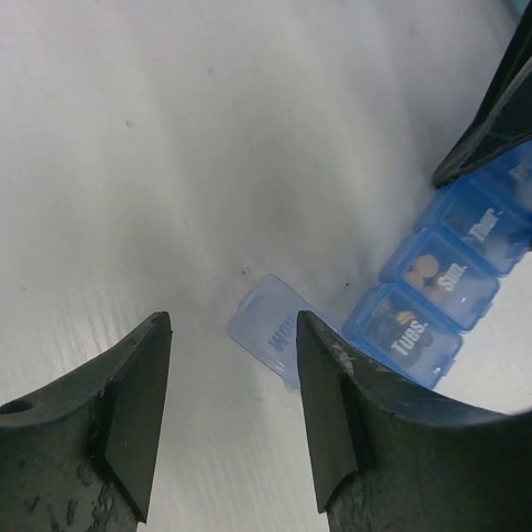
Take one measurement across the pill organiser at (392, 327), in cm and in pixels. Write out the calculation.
Physical size ≈ 4.3 cm
Edge pixels: (360, 302), (448, 367)
Size in the image = √((448 - 360)² + (367 - 302)²) = 109 px
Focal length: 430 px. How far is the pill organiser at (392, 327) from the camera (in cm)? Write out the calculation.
Depth = focal length × physical size / size in the image = 430 × 4.3 / 109 = 17.0 cm
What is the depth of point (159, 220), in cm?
18.4
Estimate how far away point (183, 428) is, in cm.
17.6
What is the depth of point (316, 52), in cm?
20.0
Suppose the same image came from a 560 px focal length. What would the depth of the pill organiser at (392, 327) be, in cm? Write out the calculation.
Depth = focal length × physical size / size in the image = 560 × 4.3 / 109 = 22.1 cm
